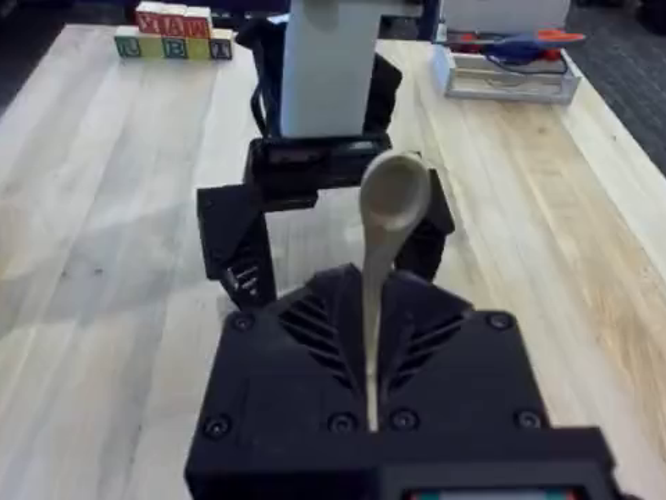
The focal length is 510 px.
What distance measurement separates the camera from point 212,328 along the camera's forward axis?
412mm

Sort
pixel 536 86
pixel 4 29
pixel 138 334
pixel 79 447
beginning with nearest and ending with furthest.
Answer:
1. pixel 79 447
2. pixel 138 334
3. pixel 536 86
4. pixel 4 29

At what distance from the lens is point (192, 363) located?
391 millimetres

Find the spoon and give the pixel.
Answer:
(386, 228)

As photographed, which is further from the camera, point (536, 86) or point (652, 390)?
point (536, 86)

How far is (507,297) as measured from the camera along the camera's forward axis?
1.469ft

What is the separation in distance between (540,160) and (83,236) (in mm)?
499

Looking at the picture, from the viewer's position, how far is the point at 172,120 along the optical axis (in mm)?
608

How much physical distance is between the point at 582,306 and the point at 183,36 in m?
0.590

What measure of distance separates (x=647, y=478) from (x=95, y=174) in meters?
0.552

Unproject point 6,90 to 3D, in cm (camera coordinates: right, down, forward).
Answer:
(-67.8, -33.2, 109.8)

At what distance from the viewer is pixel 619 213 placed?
0.537 m

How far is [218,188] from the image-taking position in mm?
342

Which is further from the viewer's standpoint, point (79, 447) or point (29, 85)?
point (29, 85)

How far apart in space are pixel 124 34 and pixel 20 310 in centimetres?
42.8

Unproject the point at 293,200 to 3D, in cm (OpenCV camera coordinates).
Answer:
(-3.0, -3.7, 38.7)

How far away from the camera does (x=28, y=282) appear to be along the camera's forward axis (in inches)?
17.16

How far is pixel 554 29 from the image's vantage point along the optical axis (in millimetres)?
712
